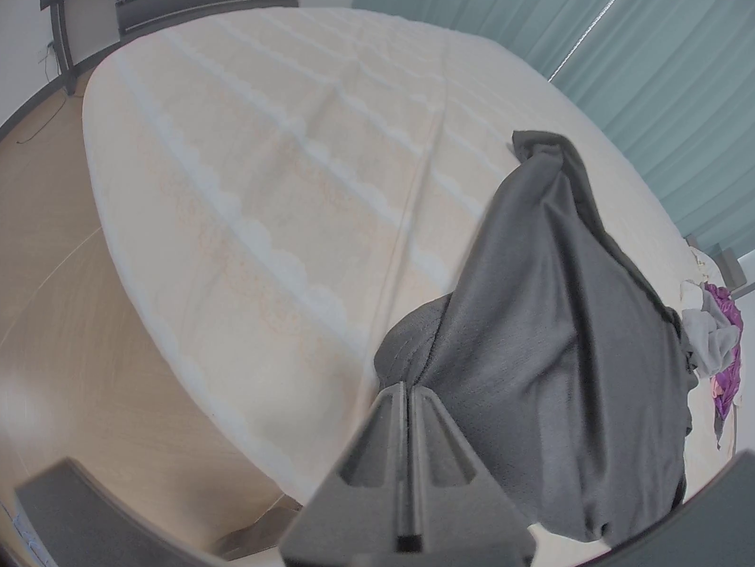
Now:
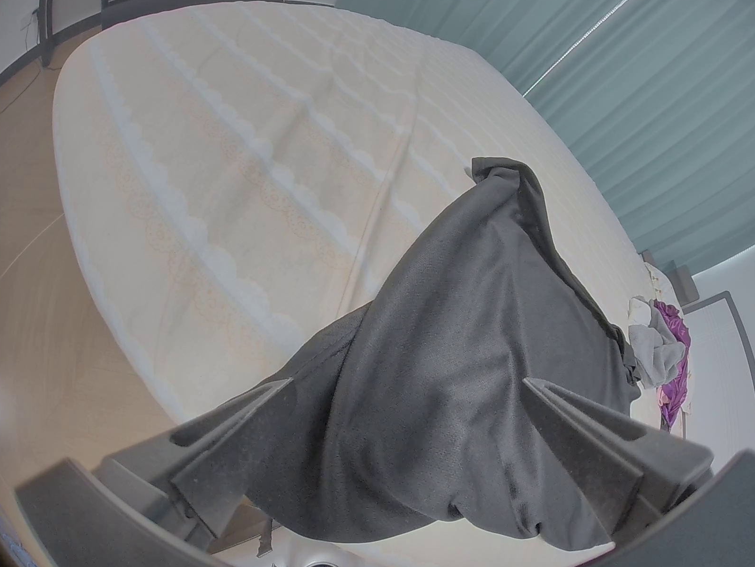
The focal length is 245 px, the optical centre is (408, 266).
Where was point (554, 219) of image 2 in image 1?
[598, 197]
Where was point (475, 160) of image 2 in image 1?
[516, 134]
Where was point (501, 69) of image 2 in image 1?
[523, 57]
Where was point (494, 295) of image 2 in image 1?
[548, 269]
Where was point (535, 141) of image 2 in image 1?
[568, 122]
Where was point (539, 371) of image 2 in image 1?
[601, 355]
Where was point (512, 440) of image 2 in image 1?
[578, 430]
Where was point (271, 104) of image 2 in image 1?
[301, 90]
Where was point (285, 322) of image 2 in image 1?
[325, 295]
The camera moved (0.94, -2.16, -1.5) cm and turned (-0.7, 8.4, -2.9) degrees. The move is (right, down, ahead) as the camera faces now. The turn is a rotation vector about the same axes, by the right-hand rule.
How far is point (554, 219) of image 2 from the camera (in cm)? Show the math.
In image 1: (598, 197)
Lens distortion: too large to triangulate
Depth by eye ≈ 41.1 cm
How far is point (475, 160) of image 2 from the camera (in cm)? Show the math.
In image 1: (516, 134)
Lens distortion: too large to triangulate
Depth by eye ≈ 28.6 cm
